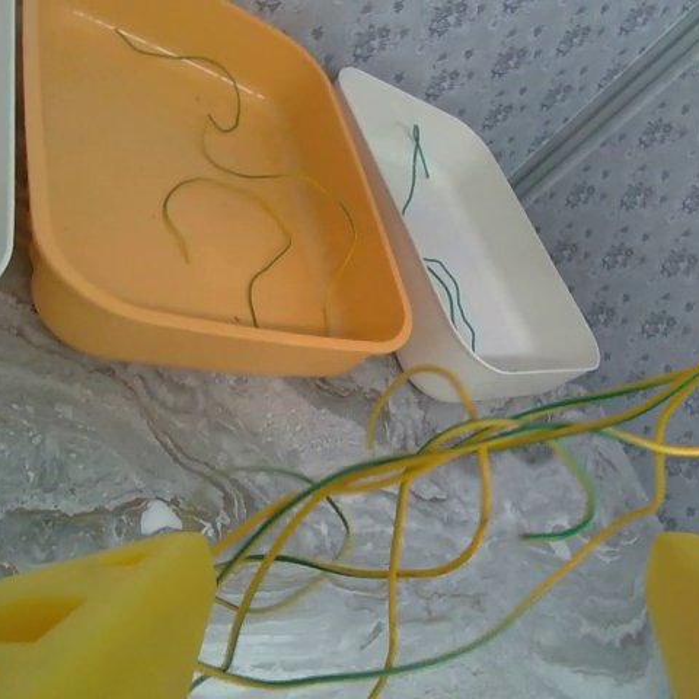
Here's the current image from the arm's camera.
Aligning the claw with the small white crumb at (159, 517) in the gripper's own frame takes 0.143 metres left and 0.141 metres down.
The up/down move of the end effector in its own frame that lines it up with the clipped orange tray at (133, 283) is 0.046 metres down.
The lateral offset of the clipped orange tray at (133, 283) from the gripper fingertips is 0.188 metres left.
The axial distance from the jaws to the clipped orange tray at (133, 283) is 0.275 metres.
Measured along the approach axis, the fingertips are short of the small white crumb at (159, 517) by 0.166 metres.
